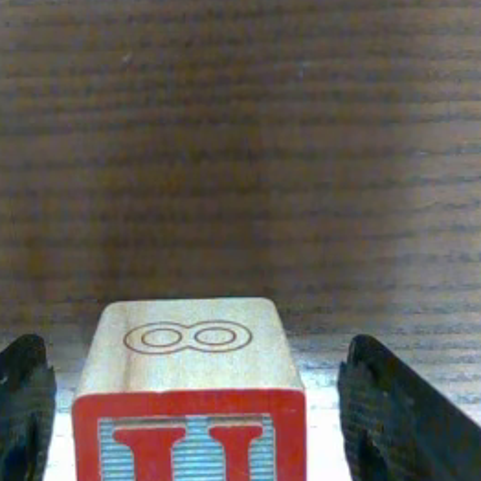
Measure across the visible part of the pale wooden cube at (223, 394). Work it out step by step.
True size ≈ 2.8 cm
Edges: (78, 394), (303, 394)
Apparent size = 303 − 78 = 225 px
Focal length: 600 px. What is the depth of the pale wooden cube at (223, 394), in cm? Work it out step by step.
Distance from the camera = focal length × true size ÷ apparent size = 600 × 2.8 ÷ 225 = 7.5 cm
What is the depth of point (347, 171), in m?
0.101
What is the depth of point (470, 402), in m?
0.108
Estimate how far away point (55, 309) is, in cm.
10.5
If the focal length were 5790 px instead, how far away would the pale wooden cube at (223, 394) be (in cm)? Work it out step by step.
Distance from the camera = focal length × true size ÷ apparent size = 5790 × 2.8 ÷ 225 = 72.1 cm
